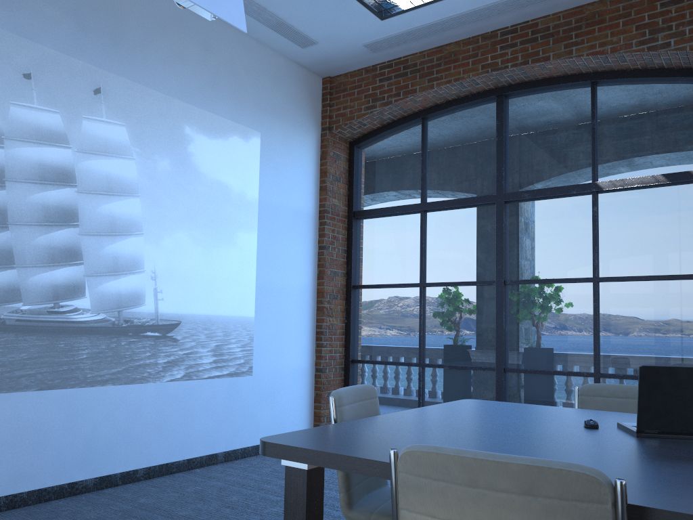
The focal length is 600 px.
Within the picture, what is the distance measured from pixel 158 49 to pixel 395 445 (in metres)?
4.14

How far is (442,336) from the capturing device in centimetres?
613

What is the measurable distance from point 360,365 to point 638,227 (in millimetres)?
3137

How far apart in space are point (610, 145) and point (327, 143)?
2.86 m

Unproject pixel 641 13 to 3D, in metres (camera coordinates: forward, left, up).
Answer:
(4.81, -2.37, 2.17)

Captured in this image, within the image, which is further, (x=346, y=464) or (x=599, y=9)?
(x=599, y=9)

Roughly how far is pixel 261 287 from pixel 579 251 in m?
2.97

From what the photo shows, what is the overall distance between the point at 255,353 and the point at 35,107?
278 centimetres

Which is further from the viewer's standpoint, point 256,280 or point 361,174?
point 361,174

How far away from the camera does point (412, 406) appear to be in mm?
6267

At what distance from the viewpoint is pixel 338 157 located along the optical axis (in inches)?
265

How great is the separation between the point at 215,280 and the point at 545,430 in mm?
3559

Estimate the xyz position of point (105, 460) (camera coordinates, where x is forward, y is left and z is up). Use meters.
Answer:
(4.42, 1.78, -1.30)

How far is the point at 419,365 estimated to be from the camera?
6.21 meters

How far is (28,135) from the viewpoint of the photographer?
13.2ft

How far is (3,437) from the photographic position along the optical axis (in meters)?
3.85

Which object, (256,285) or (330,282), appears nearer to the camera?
(256,285)

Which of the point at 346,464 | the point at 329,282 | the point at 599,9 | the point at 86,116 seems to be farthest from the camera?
the point at 329,282

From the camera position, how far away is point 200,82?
17.3ft

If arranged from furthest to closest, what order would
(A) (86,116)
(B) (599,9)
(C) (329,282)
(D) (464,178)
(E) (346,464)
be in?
(C) (329,282), (D) (464,178), (B) (599,9), (A) (86,116), (E) (346,464)

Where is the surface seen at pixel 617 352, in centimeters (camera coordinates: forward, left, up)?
(515, -233, -59)

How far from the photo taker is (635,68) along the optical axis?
5148mm

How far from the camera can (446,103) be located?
6.20m
